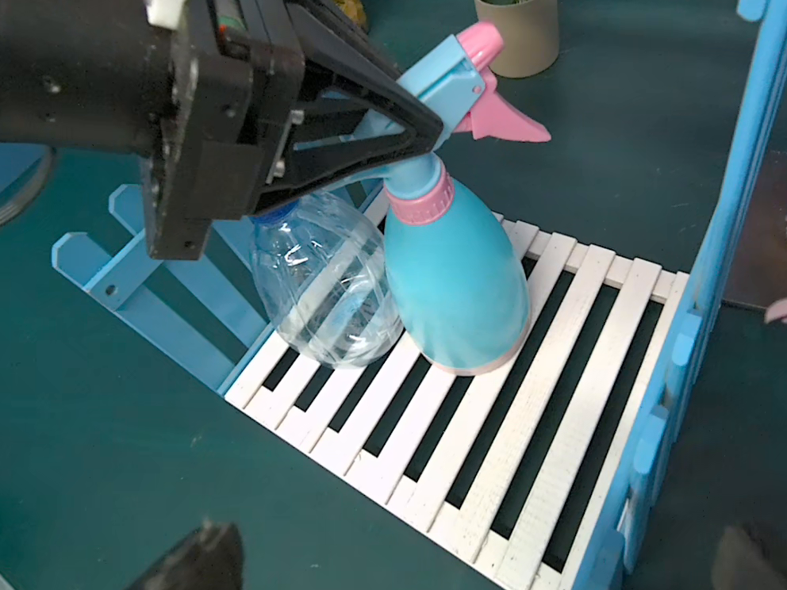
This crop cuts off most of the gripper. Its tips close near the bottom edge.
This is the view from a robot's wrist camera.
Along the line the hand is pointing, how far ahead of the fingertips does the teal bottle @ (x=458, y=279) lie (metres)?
0.211 m
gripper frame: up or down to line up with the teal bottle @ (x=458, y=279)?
down
